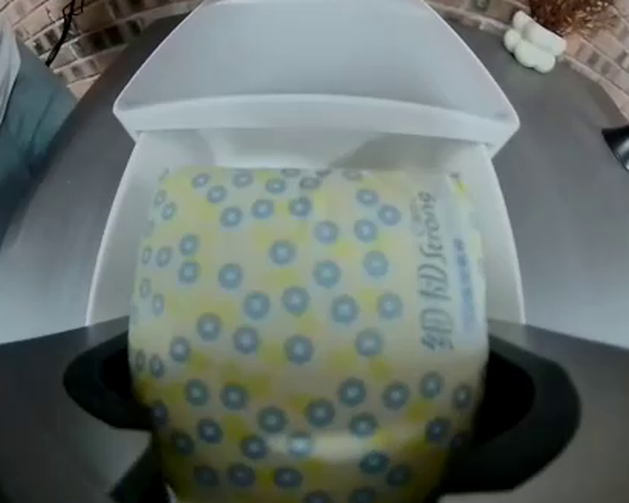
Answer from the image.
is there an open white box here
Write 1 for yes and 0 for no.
1

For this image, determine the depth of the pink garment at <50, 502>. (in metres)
I can't tell, because I don't see any pink garment.

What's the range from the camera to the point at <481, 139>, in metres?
0.082 metres

